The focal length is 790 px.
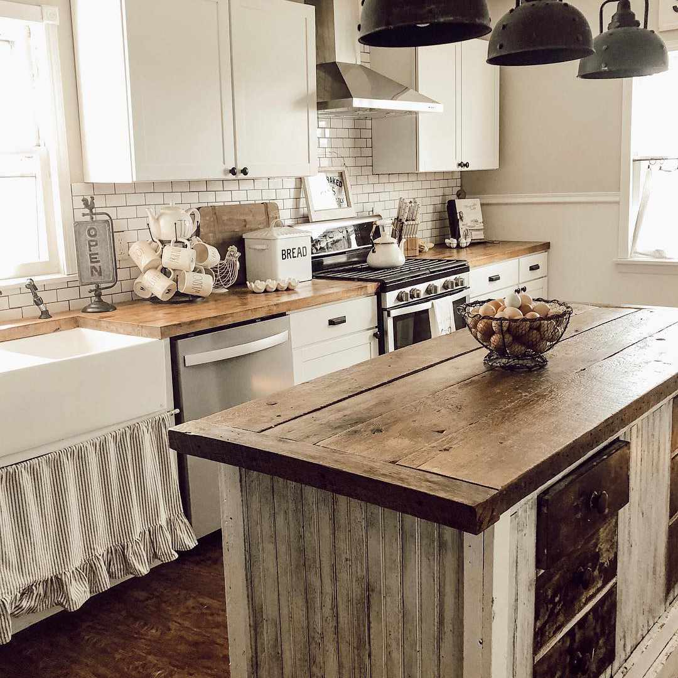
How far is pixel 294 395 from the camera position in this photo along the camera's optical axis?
2.22 meters

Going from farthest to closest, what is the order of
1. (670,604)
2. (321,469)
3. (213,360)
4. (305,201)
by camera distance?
(305,201), (213,360), (670,604), (321,469)

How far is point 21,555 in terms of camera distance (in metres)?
2.65

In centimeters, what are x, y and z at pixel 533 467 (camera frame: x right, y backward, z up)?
(39, -159, -26)

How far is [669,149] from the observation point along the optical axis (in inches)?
204

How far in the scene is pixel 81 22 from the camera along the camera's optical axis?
3.46 m

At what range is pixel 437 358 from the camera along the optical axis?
2605 mm

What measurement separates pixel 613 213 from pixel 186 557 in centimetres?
378

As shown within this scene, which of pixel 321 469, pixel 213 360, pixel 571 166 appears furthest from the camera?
pixel 571 166

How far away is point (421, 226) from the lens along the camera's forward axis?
227 inches

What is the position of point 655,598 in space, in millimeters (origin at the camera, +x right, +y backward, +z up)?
(980, -2438, -805)

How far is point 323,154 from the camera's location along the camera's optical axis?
4.86 m

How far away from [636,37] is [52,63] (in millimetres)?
2391

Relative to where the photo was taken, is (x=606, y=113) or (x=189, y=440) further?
(x=606, y=113)

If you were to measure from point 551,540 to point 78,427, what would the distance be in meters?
1.75

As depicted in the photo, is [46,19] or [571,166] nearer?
[46,19]

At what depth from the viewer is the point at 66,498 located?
2.77 metres

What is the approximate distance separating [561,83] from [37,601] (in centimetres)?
470

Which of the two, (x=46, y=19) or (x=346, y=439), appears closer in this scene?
(x=346, y=439)

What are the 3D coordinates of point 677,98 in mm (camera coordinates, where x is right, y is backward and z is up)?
(2174, -5059, 1545)

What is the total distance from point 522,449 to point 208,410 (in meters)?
1.88

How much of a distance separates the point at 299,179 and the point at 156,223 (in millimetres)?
1340

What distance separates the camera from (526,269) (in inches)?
221
